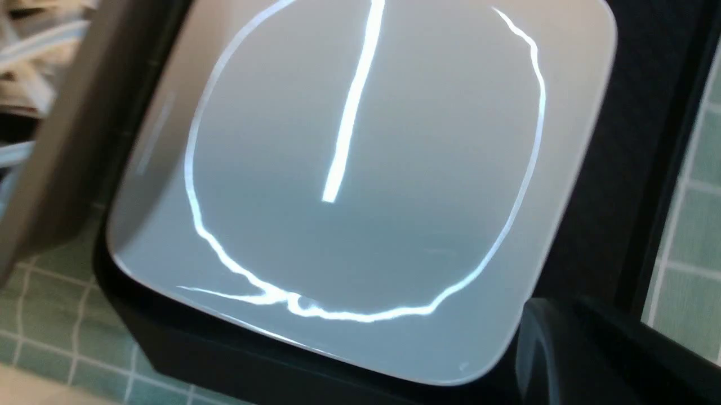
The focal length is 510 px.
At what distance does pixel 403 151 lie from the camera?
0.296 metres

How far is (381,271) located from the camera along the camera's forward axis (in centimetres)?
29.0

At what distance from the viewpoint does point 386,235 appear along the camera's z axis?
0.292 m

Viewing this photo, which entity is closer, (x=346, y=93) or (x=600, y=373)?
(x=600, y=373)

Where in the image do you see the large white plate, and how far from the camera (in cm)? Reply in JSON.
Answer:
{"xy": [365, 236], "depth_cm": 29.3}

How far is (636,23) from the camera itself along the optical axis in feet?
0.968

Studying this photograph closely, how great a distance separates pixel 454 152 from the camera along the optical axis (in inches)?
11.51

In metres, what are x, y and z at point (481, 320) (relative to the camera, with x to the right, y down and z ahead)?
(0.065, 0.061, 0.280)

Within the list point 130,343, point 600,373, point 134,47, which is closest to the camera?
point 600,373

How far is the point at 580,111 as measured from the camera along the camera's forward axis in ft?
0.925

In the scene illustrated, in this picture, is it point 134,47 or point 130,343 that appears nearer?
point 134,47

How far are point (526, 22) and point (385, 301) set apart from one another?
0.176 m

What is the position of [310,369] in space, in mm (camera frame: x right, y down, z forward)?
(-28, 88, 277)

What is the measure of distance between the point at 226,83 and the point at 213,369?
16.9cm

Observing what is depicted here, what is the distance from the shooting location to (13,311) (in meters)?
0.320

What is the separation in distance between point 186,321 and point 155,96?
134 mm

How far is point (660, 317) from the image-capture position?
0.277 metres

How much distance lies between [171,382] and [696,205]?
0.317 metres
